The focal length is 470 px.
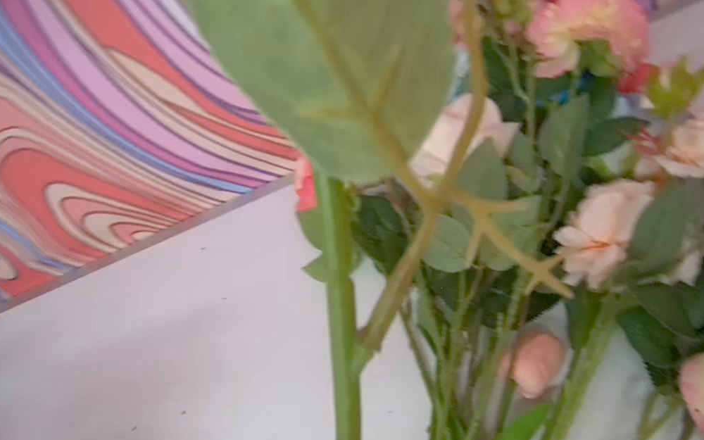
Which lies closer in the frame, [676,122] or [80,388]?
[676,122]

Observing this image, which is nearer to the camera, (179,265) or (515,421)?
(515,421)

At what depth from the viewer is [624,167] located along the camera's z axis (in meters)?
0.320

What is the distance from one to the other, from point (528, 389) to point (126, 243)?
1.805 feet

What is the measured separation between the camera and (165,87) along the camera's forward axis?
0.497 m

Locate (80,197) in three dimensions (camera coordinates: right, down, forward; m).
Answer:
(-0.335, -0.023, 0.582)

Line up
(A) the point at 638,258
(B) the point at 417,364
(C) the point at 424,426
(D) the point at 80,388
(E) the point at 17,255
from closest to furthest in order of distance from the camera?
1. (A) the point at 638,258
2. (C) the point at 424,426
3. (B) the point at 417,364
4. (D) the point at 80,388
5. (E) the point at 17,255

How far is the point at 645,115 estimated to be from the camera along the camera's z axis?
31.7 centimetres

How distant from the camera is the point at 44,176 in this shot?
21.92 inches

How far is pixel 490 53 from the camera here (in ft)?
1.231

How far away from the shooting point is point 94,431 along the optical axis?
1.496 feet

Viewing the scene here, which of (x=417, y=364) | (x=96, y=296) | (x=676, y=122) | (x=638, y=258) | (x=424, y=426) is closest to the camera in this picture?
(x=638, y=258)

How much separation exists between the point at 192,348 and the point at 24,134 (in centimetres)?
28.8

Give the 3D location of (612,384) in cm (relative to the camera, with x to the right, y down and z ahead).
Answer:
(16.6, 10.0, 29.5)

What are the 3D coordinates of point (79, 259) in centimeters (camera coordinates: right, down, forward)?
(-38.4, 5.5, 65.4)

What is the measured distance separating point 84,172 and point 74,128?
0.058 m

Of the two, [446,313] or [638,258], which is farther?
[446,313]

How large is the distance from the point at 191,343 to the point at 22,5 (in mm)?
321

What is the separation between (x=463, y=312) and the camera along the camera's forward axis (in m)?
0.335

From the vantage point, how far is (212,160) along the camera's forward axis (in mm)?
560

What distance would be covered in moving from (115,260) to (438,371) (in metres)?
0.480

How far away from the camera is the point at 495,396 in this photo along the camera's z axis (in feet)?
1.008
